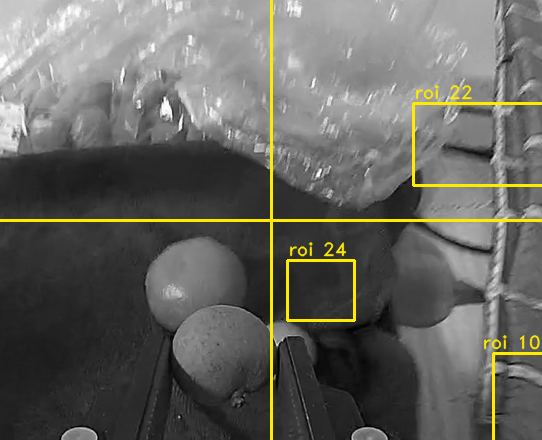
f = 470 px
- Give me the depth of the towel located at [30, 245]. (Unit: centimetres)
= 25
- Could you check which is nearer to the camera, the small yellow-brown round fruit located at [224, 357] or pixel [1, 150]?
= small yellow-brown round fruit located at [224, 357]
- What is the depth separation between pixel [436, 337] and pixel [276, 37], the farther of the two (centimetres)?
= 7
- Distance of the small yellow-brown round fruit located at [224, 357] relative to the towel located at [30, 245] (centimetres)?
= 19
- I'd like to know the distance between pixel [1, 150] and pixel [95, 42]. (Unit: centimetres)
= 12
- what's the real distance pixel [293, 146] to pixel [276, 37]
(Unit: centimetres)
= 8
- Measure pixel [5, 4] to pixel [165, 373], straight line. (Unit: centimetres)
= 39
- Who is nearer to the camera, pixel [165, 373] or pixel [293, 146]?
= pixel [165, 373]
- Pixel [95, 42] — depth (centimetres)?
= 34
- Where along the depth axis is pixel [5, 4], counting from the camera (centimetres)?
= 34
